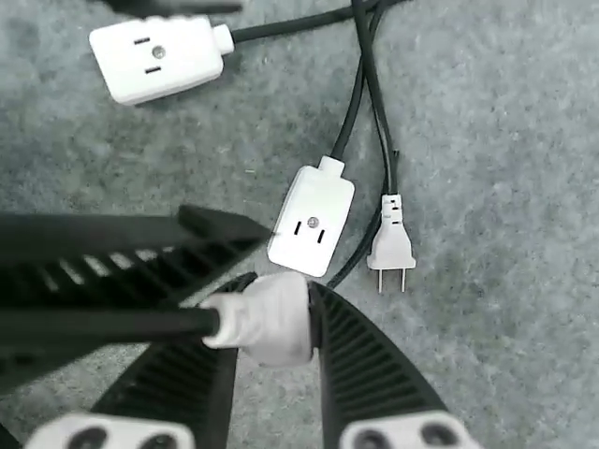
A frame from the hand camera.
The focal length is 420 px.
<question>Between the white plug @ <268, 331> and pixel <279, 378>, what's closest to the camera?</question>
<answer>the white plug @ <268, 331></answer>
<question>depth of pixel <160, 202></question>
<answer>~0.207 m</answer>
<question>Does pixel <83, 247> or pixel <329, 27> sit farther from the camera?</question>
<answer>pixel <329, 27></answer>
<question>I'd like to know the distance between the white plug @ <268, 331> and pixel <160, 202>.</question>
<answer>~0.133 m</answer>
